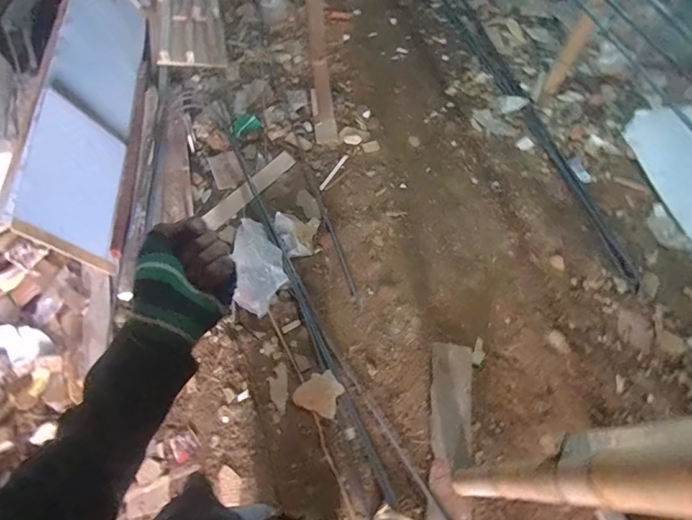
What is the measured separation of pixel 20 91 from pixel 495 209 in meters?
1.808

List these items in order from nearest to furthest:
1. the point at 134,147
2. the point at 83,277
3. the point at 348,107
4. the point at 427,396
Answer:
the point at 427,396 < the point at 83,277 < the point at 134,147 < the point at 348,107

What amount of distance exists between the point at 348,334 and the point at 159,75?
158.0 centimetres

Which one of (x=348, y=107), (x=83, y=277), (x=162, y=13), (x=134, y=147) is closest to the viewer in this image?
(x=83, y=277)

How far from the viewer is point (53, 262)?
157.5 centimetres

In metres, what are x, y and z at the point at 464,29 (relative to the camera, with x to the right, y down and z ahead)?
(0.671, -1.305, 2.435)

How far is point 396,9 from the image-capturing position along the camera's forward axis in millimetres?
2477

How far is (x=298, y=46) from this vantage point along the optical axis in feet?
7.581

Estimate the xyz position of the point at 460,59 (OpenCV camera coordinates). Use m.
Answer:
(0.616, -1.077, 2.310)

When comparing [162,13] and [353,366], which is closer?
[353,366]

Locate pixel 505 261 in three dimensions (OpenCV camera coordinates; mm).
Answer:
(605, 6, 1632)

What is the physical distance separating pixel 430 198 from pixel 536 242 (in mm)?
450

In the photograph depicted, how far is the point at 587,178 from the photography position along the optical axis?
1898mm

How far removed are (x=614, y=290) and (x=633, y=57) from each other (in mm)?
1398

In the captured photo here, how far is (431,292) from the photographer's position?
61.38 inches

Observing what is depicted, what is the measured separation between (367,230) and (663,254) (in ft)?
3.854

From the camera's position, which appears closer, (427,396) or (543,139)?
(427,396)

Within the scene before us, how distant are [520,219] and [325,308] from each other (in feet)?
2.819

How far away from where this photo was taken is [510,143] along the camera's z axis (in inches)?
77.99

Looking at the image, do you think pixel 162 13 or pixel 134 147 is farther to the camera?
pixel 162 13

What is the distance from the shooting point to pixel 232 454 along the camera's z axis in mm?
1313

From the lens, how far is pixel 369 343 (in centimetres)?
146.7

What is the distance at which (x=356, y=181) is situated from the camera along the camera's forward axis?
1.851 meters
